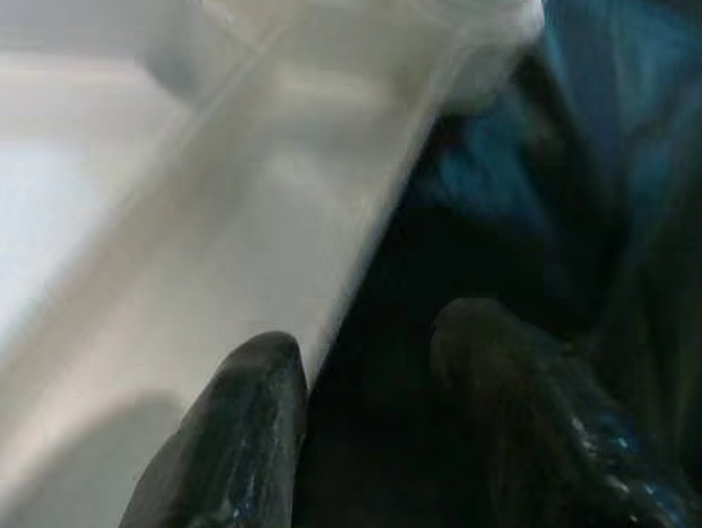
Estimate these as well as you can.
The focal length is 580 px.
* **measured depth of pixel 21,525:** 10.2 cm.
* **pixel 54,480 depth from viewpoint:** 10.9 cm.
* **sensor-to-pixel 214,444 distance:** 6.4 cm.
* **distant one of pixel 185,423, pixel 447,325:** Pixel 447,325.
